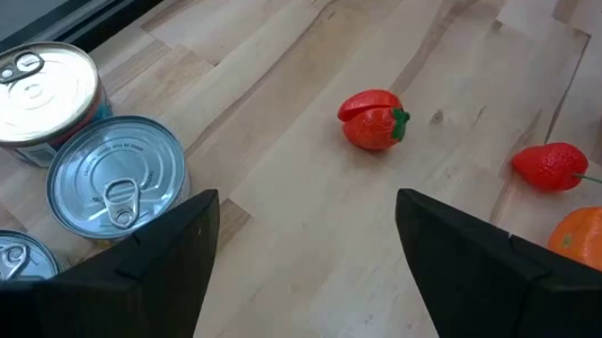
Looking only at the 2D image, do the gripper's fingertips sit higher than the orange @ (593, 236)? yes
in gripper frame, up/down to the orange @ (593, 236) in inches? 2.9 in down
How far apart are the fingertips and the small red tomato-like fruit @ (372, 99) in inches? 6.8 in
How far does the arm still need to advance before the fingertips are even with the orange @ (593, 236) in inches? 3.4 in
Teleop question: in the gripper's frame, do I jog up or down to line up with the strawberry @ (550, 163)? down
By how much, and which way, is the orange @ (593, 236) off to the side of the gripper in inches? 7.0 in to the right
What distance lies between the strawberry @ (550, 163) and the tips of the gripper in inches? 9.4 in
